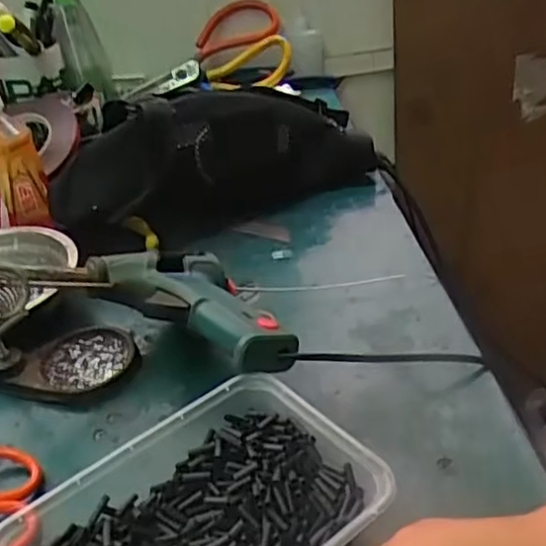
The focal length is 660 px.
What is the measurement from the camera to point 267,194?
1.866 ft

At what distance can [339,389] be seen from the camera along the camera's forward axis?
399mm

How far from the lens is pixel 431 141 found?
2.737 feet

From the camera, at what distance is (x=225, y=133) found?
0.543 meters

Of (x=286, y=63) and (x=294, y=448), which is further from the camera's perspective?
(x=286, y=63)

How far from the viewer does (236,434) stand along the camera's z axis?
34.9cm

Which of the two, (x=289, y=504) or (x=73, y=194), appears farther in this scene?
(x=73, y=194)

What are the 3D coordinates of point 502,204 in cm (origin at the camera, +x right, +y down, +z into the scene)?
(31.1, -9.3, 89.6)

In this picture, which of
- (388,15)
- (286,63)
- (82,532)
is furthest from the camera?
(388,15)

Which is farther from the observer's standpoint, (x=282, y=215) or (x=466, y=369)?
(x=282, y=215)

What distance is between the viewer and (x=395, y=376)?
40.8 cm

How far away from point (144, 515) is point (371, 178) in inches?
15.01

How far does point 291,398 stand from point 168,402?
0.096 meters

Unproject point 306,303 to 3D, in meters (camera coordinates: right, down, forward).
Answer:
(0.024, 0.022, 0.473)

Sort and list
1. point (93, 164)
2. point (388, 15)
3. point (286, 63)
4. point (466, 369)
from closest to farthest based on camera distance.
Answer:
point (466, 369)
point (93, 164)
point (286, 63)
point (388, 15)

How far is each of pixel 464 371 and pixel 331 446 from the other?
11.9cm

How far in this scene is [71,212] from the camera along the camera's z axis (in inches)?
21.85

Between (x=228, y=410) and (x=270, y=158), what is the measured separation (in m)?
0.271

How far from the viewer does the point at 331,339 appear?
440 mm

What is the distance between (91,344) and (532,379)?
0.791 meters

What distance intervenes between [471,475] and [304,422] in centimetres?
9.4

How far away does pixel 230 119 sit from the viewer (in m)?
0.541

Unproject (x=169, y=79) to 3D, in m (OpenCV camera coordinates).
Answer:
(-0.121, -0.225, 0.765)
